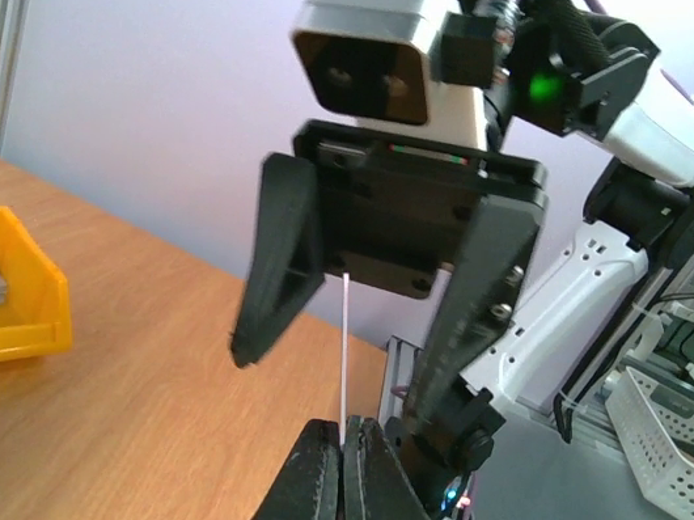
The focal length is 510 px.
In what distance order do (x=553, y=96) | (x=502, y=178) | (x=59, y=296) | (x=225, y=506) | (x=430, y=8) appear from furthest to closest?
(x=59, y=296) → (x=225, y=506) → (x=553, y=96) → (x=502, y=178) → (x=430, y=8)

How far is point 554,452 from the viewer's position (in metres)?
0.726

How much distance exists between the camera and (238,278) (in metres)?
0.810

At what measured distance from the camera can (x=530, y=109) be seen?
0.273 meters

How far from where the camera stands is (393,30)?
0.136 m

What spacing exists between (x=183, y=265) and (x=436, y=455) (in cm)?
45.4

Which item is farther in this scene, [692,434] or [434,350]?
[692,434]

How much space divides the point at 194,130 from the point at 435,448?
0.555m

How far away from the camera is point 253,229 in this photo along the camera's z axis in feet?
2.583

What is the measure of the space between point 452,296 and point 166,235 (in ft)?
2.368

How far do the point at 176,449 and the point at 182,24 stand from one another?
56.7cm

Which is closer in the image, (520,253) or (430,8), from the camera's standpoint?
(430,8)

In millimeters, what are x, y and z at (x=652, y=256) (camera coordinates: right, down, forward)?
(266, -3, 447)

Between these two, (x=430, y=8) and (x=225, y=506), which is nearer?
(x=430, y=8)

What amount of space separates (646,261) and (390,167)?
0.359 metres

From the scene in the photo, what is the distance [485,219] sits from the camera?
0.169 m

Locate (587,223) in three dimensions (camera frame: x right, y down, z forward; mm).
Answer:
(226, -34, 484)

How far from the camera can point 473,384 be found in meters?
0.460

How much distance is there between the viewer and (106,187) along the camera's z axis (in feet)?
2.627

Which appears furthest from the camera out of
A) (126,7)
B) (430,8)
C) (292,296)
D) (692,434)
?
(692,434)

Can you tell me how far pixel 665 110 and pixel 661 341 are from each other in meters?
1.141

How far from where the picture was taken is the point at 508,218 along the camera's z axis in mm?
168

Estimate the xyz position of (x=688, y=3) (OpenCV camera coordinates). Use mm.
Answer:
(406, -305, 615)
